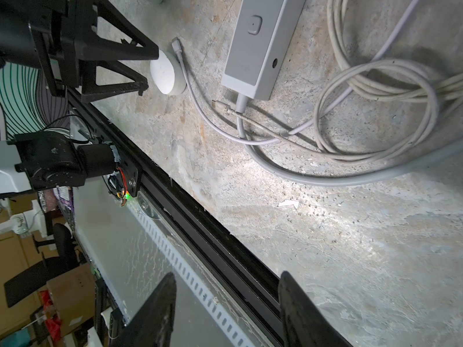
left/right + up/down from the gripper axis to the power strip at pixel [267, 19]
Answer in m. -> right 0.035 meters and up 0.121 meters
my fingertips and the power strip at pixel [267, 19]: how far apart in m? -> 0.183 meters
